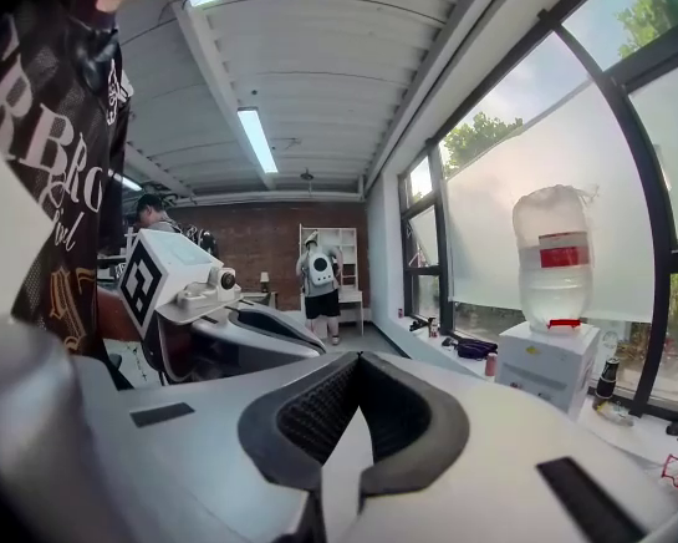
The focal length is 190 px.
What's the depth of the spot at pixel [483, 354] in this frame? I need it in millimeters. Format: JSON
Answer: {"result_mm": 1112}
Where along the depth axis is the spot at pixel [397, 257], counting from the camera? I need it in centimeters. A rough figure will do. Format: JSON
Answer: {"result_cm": 270}
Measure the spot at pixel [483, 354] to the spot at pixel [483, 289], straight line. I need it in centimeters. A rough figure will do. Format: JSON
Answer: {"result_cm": 54}
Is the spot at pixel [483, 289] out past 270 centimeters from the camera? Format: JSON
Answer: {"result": false}
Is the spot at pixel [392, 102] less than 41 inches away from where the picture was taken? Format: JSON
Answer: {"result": false}
